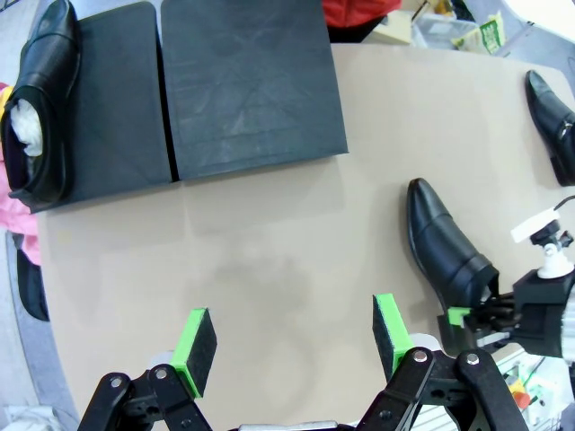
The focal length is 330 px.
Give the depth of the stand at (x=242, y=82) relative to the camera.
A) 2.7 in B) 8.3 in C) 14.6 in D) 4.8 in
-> C
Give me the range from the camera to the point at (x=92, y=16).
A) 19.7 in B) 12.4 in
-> B
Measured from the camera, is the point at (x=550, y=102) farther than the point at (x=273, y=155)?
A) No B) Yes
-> B
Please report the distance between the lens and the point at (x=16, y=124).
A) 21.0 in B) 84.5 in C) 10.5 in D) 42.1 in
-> C
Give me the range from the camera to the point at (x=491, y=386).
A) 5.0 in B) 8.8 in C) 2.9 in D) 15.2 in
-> C
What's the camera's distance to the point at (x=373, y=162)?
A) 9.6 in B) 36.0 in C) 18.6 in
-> C
